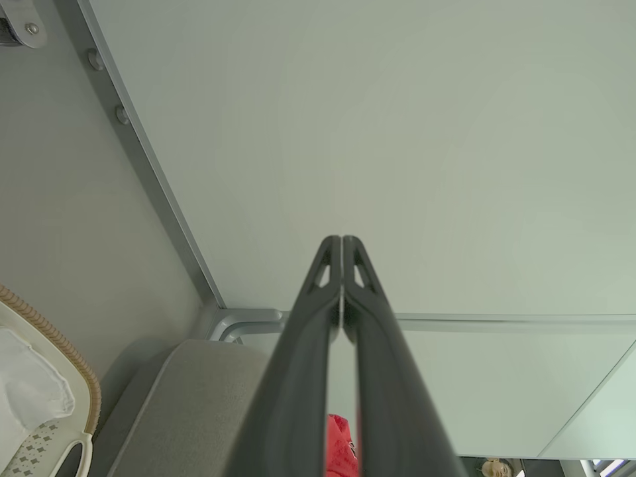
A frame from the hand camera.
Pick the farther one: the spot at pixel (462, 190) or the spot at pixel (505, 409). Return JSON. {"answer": "spot at pixel (505, 409)"}
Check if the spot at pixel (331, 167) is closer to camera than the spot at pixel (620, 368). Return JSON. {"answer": true}
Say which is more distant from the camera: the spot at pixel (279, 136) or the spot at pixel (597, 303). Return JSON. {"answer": "spot at pixel (597, 303)"}
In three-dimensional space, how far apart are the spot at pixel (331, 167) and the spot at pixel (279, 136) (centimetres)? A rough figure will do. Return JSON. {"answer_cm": 11}
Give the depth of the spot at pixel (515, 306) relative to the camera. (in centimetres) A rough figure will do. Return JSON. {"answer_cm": 80}
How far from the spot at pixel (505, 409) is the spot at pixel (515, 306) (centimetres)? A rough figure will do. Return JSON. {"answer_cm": 58}
